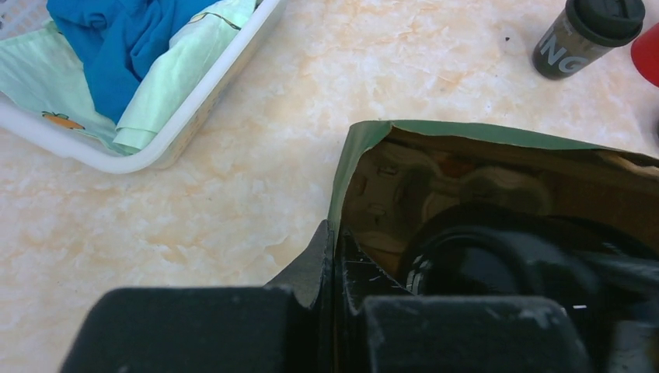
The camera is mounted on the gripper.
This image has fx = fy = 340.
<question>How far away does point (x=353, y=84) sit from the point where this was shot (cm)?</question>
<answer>43.7 centimeters</answer>
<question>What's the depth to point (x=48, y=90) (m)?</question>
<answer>0.349 meters</answer>
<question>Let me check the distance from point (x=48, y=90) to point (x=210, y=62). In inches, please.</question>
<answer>7.5 inches</answer>
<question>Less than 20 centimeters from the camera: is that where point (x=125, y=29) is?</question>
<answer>No</answer>
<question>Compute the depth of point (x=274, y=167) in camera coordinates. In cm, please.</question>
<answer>39.0 centimeters</answer>
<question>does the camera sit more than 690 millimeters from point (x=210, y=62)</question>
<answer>No</answer>
